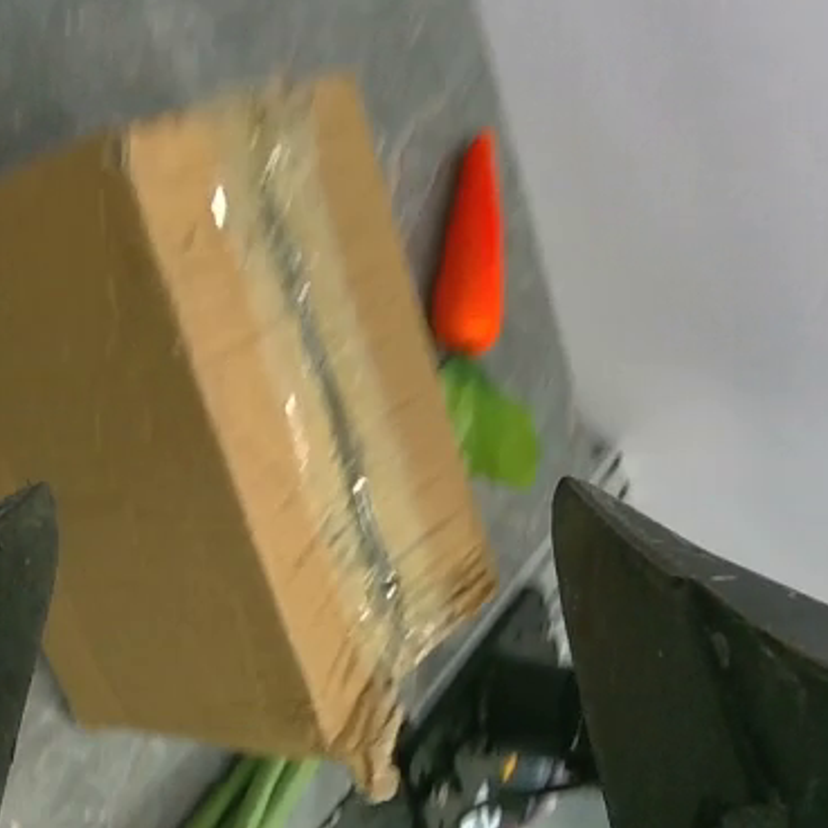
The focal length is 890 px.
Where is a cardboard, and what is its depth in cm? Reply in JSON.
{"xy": [163, 325], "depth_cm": 23.5}
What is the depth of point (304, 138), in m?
0.282
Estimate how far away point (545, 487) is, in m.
0.690
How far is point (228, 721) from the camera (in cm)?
29.0
